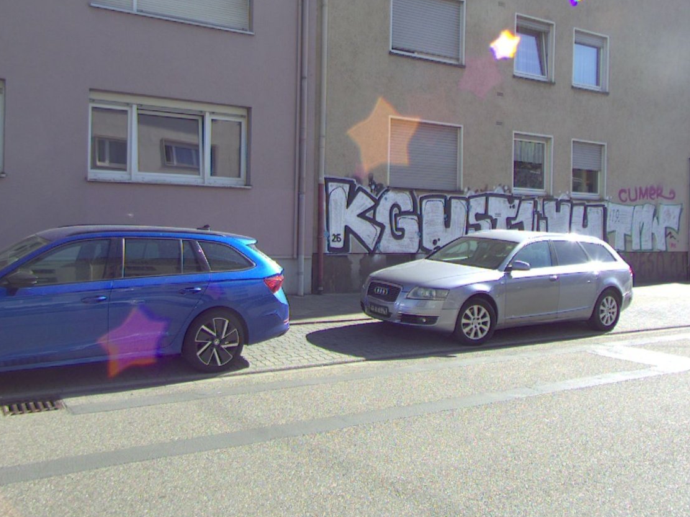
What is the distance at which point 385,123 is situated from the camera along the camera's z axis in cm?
1296

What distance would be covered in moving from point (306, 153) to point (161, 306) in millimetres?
6378

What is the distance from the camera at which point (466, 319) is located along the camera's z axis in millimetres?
8437

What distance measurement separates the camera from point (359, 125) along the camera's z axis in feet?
41.3

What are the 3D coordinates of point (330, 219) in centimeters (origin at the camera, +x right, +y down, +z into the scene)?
(-31, -77, 1231)

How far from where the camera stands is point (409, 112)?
1329 cm

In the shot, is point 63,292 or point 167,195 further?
point 167,195

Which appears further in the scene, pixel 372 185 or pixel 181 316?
pixel 372 185

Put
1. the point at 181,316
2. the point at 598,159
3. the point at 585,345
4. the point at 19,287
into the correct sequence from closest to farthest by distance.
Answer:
the point at 19,287 < the point at 181,316 < the point at 585,345 < the point at 598,159

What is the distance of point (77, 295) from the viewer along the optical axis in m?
5.58

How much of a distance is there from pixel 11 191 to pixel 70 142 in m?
1.17

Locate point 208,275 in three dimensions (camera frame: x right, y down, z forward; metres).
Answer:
(-1.45, 0.18, 6.41)

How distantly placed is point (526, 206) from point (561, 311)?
645 cm

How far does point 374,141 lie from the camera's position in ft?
42.0

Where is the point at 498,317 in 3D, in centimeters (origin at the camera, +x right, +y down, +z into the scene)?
(212, 78, 884)

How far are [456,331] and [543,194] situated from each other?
8472mm

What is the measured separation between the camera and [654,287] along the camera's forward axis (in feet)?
50.8

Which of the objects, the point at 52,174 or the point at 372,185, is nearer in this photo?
the point at 52,174

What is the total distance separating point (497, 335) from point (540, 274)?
1.10 m

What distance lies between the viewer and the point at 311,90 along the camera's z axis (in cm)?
1189

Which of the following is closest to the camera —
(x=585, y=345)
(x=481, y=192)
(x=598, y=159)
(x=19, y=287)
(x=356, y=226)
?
(x=19, y=287)

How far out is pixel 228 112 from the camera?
1112cm

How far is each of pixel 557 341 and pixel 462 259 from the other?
164 cm
